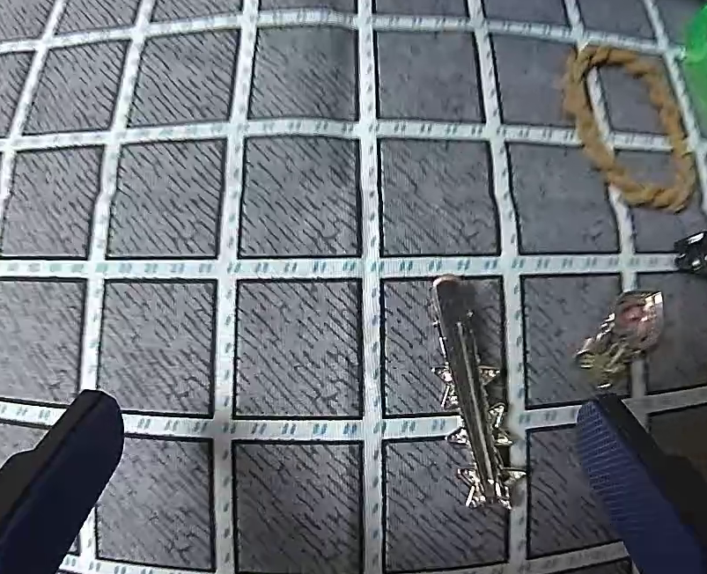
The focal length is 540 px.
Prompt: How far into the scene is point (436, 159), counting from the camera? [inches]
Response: about 6.1 in

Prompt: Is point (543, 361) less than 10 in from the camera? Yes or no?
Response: yes

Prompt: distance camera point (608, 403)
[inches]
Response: about 3.9 in

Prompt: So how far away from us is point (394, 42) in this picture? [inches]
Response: about 6.5 in

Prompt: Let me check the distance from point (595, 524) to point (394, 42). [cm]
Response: about 16.1 cm

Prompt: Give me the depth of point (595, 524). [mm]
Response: about 133 mm

